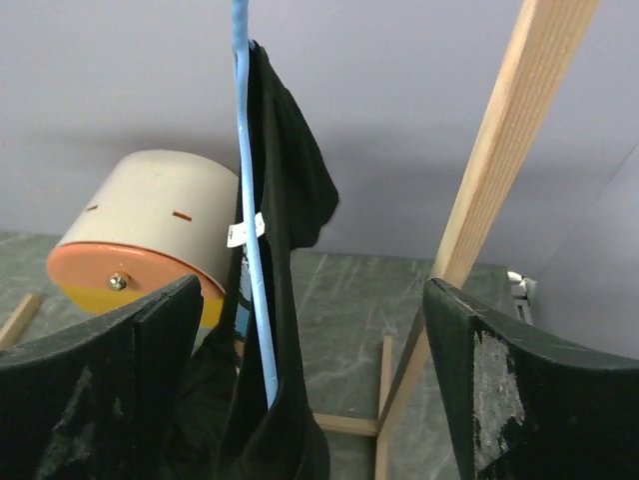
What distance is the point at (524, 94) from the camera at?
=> The depth is 0.125 m.
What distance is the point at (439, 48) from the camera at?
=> The depth is 0.427 m.
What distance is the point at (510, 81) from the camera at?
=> The depth is 0.125 m.
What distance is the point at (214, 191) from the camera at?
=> The depth is 0.508 m.
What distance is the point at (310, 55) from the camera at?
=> The depth is 0.448 m.
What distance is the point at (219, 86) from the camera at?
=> The depth is 0.489 m.
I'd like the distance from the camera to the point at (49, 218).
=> I'd estimate 0.734 m.
